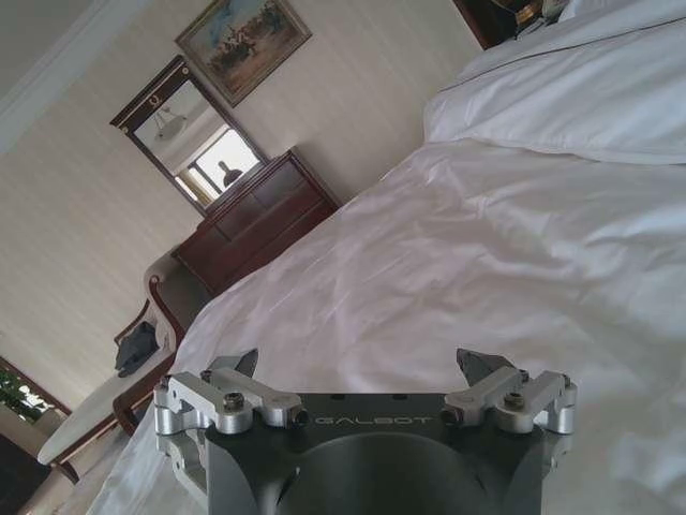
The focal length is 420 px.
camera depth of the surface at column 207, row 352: 1.075 meters
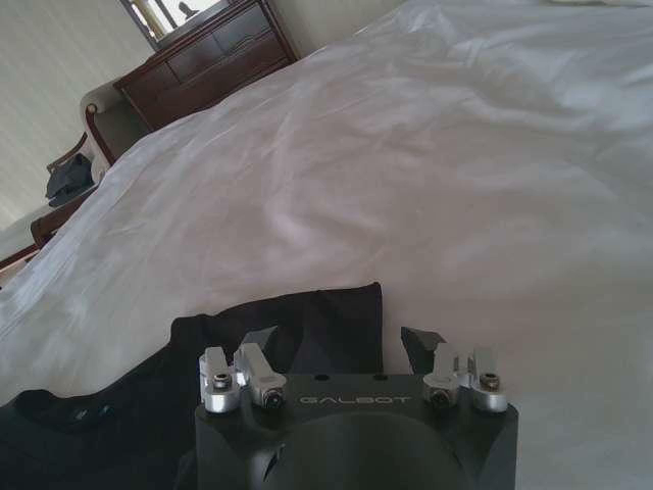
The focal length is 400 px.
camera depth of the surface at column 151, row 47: 2.862 meters
